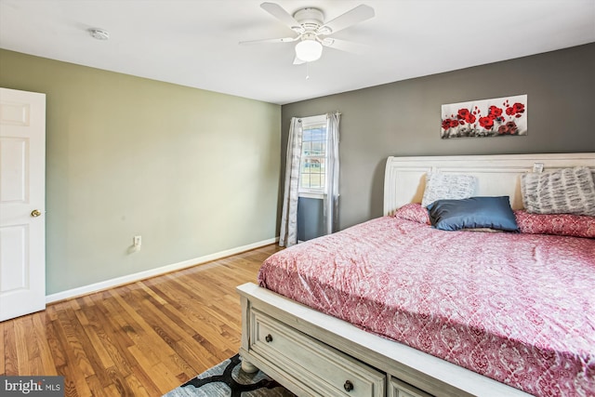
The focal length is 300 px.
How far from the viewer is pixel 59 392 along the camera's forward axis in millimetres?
1726

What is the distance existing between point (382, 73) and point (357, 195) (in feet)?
5.04

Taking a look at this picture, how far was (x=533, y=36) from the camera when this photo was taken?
236 cm

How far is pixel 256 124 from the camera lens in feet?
15.1

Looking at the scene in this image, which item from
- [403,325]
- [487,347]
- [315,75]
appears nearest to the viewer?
[487,347]

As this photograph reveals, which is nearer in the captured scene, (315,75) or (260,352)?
(260,352)

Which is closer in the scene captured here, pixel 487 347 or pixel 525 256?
pixel 487 347

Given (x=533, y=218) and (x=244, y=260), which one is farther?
(x=244, y=260)

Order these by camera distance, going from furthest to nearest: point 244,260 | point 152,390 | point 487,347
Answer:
1. point 244,260
2. point 152,390
3. point 487,347

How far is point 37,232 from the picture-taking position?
8.81ft

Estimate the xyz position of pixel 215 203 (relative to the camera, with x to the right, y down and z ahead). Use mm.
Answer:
(-1153, 65, 4168)

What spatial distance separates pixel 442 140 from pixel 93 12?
331cm

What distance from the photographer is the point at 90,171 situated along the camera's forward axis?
3.07 metres

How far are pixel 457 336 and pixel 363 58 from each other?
8.22 ft

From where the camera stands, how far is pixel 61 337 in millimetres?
2293

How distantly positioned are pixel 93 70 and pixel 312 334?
332 centimetres

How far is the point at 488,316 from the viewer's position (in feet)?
3.65

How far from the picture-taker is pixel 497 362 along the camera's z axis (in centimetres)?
104

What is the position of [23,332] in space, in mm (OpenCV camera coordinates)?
(-2174, 1063, 2361)

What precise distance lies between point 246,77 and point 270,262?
2396 millimetres

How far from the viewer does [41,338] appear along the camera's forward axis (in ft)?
7.43

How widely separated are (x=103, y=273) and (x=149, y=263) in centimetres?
47

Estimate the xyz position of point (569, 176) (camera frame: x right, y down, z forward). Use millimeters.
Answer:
(2220, -182, 2428)
